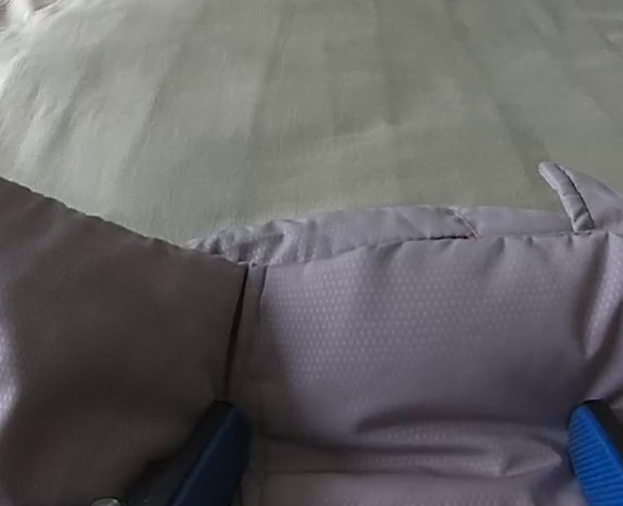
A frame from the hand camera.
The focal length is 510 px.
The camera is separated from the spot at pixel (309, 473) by 111 mm.
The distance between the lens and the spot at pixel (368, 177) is 214 mm.
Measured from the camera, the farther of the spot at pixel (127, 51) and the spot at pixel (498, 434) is the spot at pixel (127, 51).
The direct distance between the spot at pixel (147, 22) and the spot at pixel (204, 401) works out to 305 mm.
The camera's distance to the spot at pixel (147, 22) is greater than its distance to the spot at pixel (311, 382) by 213 mm.
